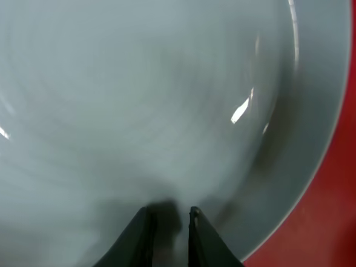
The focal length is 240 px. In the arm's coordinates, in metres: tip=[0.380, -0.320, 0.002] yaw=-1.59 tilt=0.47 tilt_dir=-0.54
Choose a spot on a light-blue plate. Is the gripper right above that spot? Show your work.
Light-blue plate: pixel (119, 97)
Spot straight below the gripper: (166, 213)
Offset right in the picture: about -0.019 m
Offset up in the picture: about 0.048 m
Picture right, in the arm's axes = (cos(yaw), sin(yaw)) = (cos(-1.59), sin(-1.59)) = (-0.019, -1.000)
Picture up, in the arm's axes = (-sin(yaw), cos(yaw)) = (1.000, -0.019)
Move = offset right * picture right + offset up * picture up = -0.019 * (-0.019, -1.000) + 0.048 * (1.000, -0.019) = (0.048, 0.018) m
New position = tip + move = (0.380, -0.320) + (0.048, 0.018) = (0.428, -0.302) m
Distance to move = sqrt(0.048^2 + 0.018^2) = 0.051 m
Lined up (within 0.02 m)? 0.051 >= 0.02, so no
